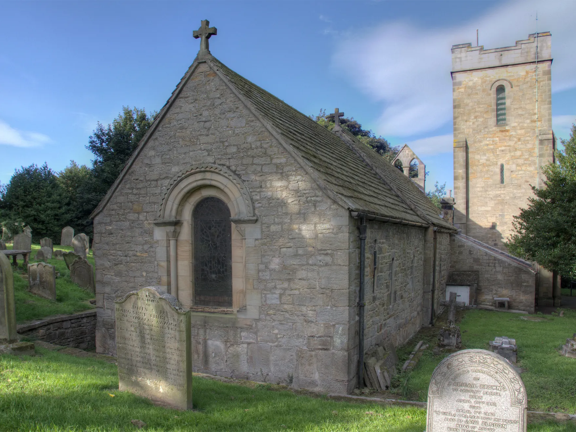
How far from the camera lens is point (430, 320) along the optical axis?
14.4 m

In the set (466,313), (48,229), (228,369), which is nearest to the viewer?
(228,369)

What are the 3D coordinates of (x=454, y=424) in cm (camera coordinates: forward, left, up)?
(466, -182, -228)

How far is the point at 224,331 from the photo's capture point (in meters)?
8.46

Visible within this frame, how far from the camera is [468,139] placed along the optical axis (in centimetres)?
2708

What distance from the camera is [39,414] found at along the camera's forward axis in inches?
180

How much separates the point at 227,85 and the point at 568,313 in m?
18.0

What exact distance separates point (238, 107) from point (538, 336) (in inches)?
441

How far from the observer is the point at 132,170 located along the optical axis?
31.0 feet

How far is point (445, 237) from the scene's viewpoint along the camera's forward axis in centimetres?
1883

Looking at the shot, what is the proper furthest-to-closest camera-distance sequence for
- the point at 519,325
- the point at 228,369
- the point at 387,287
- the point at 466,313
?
the point at 466,313
the point at 519,325
the point at 387,287
the point at 228,369

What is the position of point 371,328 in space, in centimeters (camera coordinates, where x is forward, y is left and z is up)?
(896, -176, -236)

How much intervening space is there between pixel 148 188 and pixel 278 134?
3.27m

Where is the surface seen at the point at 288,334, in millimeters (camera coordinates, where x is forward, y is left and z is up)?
(7947, 3, -2226)

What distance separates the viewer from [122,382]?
20.3 ft

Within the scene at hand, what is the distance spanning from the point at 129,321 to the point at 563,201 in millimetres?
19332

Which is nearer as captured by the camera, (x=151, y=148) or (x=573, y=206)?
(x=151, y=148)

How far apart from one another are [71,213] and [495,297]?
32879mm

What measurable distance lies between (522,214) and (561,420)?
16162 millimetres

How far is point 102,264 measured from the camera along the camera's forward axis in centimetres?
976

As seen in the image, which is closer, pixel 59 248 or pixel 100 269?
pixel 100 269

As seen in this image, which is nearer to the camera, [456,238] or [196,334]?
[196,334]

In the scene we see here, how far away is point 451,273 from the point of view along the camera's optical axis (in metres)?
19.9
